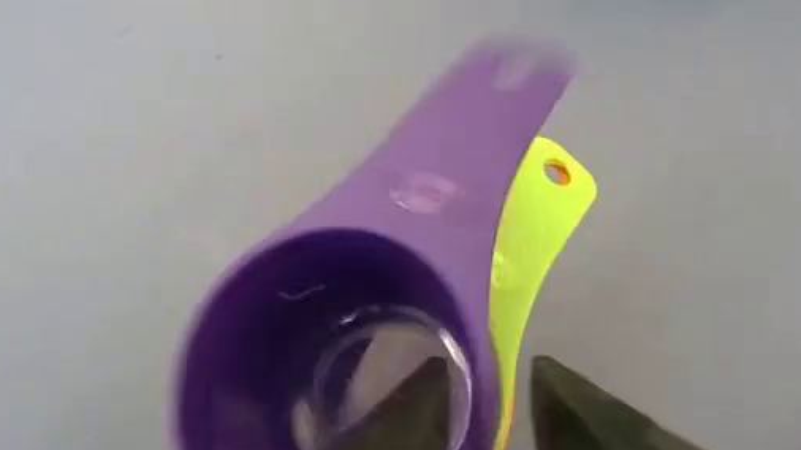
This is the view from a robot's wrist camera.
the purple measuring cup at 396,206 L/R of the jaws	left
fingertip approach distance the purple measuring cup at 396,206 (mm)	28
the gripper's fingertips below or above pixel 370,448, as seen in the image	above
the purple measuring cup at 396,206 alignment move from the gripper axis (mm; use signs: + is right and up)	[-22, 31]
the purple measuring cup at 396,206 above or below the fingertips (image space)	above
